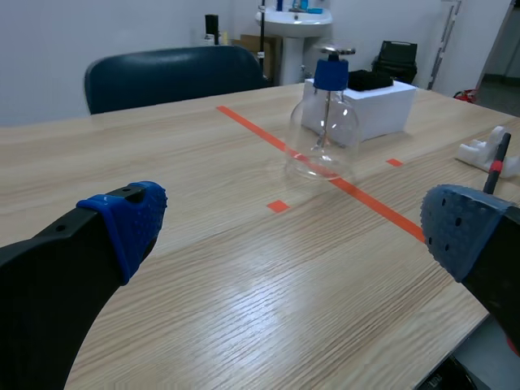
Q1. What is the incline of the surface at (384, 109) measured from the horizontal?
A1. 90°.

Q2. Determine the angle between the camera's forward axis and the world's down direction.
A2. 55°.

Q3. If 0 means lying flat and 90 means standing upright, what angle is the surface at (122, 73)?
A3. 53°.

